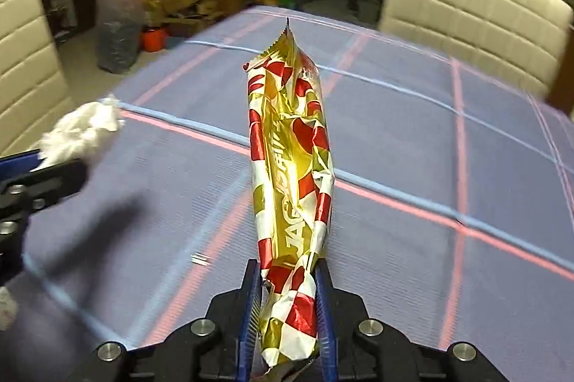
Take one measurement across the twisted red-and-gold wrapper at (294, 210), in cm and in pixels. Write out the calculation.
True size ≈ 2.8 cm
Edge pixels: (255, 212), (330, 209)
Apparent size = √((330 − 255)² + (212 − 209)²) = 75 px
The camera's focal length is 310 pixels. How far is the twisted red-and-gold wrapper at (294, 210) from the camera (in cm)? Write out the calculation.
Depth = focal length × true size / apparent size = 310 × 2.8 / 75 = 11.6 cm
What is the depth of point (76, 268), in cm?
15.9
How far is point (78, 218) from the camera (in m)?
0.182
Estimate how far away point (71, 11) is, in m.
2.324
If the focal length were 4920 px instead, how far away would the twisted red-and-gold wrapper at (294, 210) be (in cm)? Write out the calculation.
Depth = focal length × true size / apparent size = 4920 × 2.8 / 75 = 183.7 cm
